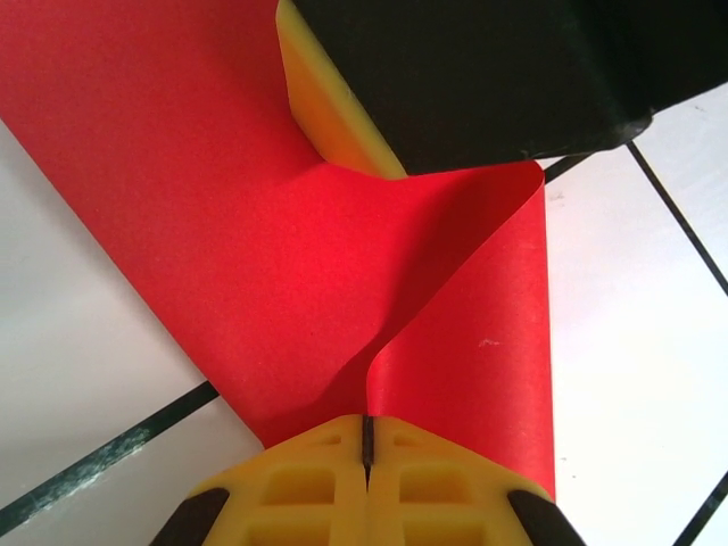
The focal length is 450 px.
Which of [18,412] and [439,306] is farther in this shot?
[439,306]

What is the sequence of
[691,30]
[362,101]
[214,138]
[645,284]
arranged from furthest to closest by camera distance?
1. [645,284]
2. [214,138]
3. [362,101]
4. [691,30]

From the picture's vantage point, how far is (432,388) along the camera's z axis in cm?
9.9

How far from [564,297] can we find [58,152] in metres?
0.126

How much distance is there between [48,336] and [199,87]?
0.061 metres

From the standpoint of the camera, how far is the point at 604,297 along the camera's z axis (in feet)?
0.421

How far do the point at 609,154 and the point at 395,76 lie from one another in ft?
0.344

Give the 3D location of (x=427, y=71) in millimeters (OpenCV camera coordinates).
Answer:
(10, -30, 65)

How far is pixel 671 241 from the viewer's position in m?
0.142

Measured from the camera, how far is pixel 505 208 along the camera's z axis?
116 mm

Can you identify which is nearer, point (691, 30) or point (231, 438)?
point (691, 30)

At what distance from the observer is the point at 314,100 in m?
0.085

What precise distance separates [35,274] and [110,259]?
0.044 feet

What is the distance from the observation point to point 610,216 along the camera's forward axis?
13.6cm

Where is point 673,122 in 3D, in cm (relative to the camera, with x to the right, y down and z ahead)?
(10.9, -5.4, 15.6)

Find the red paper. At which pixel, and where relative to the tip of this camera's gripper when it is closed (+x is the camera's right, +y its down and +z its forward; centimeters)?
(455, 342), offset (2.0, -1.9, 0.9)

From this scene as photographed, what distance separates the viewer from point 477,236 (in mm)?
113

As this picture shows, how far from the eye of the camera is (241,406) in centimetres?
9.1
